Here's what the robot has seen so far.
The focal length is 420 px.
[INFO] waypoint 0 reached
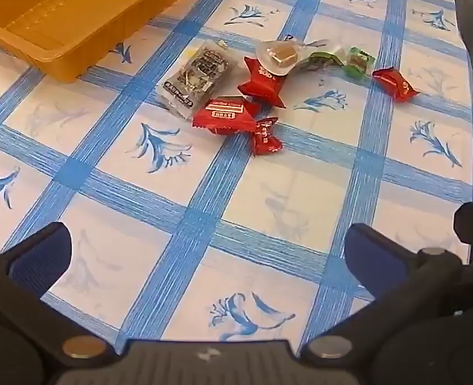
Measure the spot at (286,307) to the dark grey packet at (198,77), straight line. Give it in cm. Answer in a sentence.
The distance is about 22.1cm.
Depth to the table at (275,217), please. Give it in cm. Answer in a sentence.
I'd estimate 33.2cm.
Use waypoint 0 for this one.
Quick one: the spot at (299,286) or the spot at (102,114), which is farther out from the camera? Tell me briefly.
Farther: the spot at (102,114)
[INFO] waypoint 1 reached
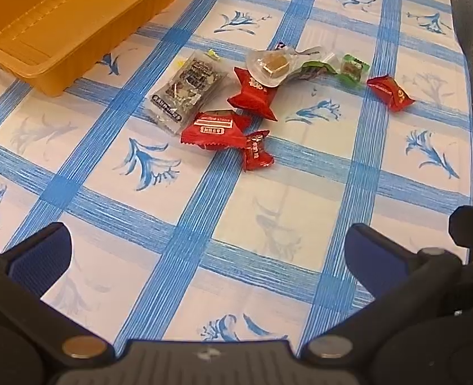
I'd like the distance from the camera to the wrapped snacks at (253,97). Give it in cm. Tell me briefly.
36.5cm, roughly.
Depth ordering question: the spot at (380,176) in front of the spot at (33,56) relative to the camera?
Yes
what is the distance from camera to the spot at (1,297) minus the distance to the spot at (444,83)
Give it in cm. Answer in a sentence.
That's about -35.4cm.
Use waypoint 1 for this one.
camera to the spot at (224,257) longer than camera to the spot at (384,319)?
Yes
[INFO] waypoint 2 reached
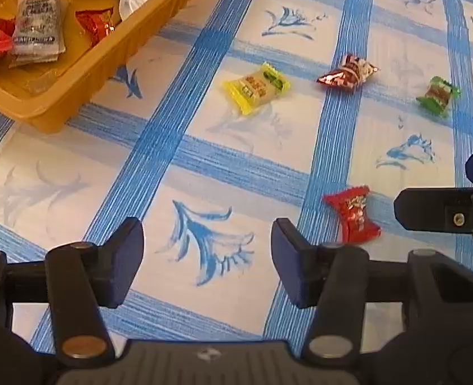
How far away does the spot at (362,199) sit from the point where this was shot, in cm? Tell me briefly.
25.5cm from the camera.
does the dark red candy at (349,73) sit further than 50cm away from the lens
No
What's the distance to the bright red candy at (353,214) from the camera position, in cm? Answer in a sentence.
It's roughly 24.8cm from the lens.
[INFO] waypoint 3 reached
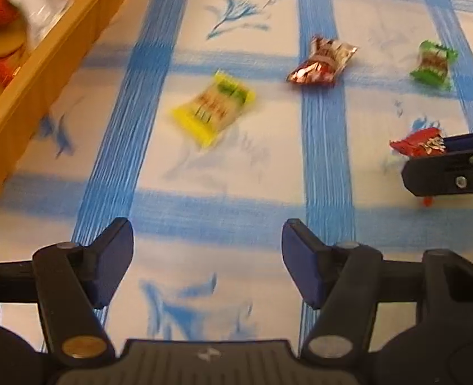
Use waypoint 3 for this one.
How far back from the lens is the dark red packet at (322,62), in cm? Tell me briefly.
24.9cm.
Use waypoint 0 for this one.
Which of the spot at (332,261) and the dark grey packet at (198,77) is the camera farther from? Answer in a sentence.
The dark grey packet at (198,77) is further away.
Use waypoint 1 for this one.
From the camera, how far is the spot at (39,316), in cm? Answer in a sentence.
The spot at (39,316) sits about 6.9cm away.
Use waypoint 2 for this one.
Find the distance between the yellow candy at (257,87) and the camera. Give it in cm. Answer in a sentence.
It's about 29.6cm away.
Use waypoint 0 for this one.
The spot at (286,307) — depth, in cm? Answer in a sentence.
It's about 29.3cm away.
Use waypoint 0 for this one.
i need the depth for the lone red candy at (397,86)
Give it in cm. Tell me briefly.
Maybe 39.9cm.
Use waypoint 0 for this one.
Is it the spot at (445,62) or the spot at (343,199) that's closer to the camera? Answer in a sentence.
The spot at (343,199) is in front.
